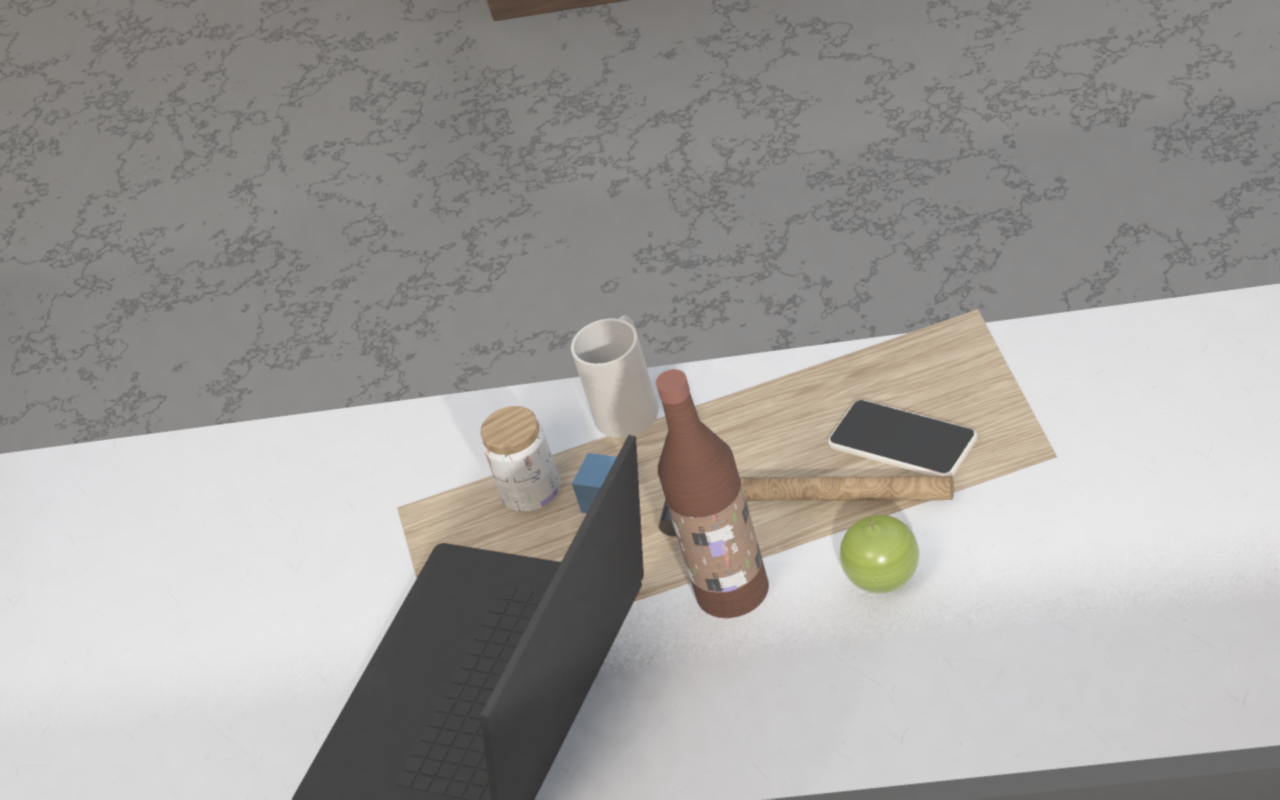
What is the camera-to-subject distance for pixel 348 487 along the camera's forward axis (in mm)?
3170

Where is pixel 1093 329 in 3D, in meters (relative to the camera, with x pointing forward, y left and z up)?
(3.094, -0.485, 0.075)

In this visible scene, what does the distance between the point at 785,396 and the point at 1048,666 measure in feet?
1.608

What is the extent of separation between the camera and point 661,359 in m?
4.139

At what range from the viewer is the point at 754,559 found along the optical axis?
2.880 meters

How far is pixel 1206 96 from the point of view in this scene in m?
4.290

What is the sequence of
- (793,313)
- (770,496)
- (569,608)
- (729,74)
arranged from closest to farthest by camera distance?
(569,608)
(770,496)
(793,313)
(729,74)

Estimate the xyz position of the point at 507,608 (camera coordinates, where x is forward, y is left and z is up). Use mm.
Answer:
(2970, 136, -214)

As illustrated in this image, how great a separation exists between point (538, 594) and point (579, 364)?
261 millimetres

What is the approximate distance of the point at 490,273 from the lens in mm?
4357

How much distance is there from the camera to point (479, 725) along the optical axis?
2.864 m

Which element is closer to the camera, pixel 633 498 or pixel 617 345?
pixel 633 498

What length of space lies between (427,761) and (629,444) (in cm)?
37.4

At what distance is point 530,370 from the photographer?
4183 mm

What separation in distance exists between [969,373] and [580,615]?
561mm

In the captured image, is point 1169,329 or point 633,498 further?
point 1169,329

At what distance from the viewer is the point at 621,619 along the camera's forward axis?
2.926 metres

